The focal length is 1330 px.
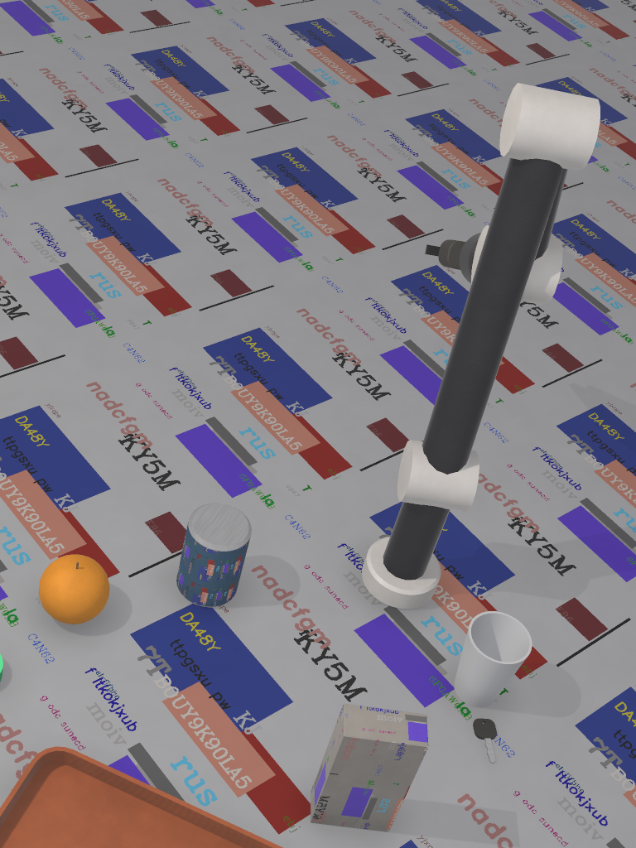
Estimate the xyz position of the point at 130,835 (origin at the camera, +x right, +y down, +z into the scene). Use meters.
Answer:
(-0.190, 0.416, 1.343)

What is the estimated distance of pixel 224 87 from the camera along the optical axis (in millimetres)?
2482

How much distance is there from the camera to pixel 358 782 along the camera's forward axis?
1.345 metres

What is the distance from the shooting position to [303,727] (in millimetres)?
1483

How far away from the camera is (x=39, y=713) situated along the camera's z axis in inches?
56.17

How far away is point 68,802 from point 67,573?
25.5 cm

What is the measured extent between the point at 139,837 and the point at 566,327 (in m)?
1.148

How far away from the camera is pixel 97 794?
1.368m

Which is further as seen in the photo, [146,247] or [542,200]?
[146,247]

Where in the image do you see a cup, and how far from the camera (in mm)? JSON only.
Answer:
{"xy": [498, 644], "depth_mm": 1556}

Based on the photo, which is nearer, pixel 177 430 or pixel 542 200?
pixel 542 200

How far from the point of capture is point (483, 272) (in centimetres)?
138.3

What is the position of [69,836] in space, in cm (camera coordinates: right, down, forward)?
(-24.9, 41.3, 132.8)

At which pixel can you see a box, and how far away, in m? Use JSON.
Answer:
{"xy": [368, 768], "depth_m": 1.327}

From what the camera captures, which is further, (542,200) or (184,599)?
(184,599)

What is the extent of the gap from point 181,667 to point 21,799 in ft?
0.791

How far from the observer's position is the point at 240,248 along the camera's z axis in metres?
2.119

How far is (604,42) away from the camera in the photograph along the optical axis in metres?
2.977

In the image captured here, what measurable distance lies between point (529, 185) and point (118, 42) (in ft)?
4.688
